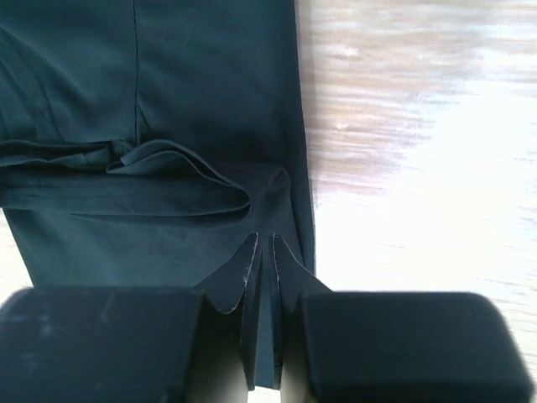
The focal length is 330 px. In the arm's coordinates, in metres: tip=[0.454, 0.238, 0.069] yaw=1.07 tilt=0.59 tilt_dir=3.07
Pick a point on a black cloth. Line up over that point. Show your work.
Black cloth: at (153, 142)
Where the gripper would land: (283, 210)
Offset right in the image ≈ -0.069 m
Offset up in the image ≈ 0.038 m
Image right, in the arm's axes = (cos(yaw), sin(yaw)) = (cos(1.07), sin(1.07)) = (0.480, 0.877)
Image up, in the arm's axes = (-sin(yaw), cos(yaw)) = (-0.877, 0.480)
Move = offset right × image right + offset up × image up = -0.069 × (0.480, 0.877) + 0.038 × (-0.877, 0.480) = (-0.066, -0.042) m
Goal = tip + move = (0.454, 0.238) + (-0.066, -0.042) = (0.388, 0.196) m
Distance to move = √((-0.066)² + (-0.042)²) = 0.078 m
Lined up before moving (within 0.02 m)? 0.078 ≥ 0.02, so no
